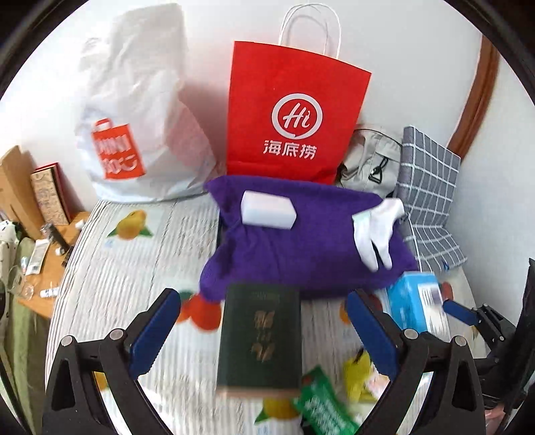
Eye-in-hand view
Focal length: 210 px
i wonder if the white foam block at (260, 209) is wider than 0.97 inches
a. No b. Yes

b

Looking at this picture, how long is the white foam block at (260, 209)?
a. 3.4 inches b. 5.0 inches c. 2.4 inches

a

Determine the distance from the red paper bag at (294, 103) to the purple towel at (314, 257).
a. 9.8 inches b. 6.9 inches

a

Estimate the real-world distance between the white foam block at (260, 209) and the green wipes packet at (322, 399).
a. 10.7 inches b. 6.1 inches

a

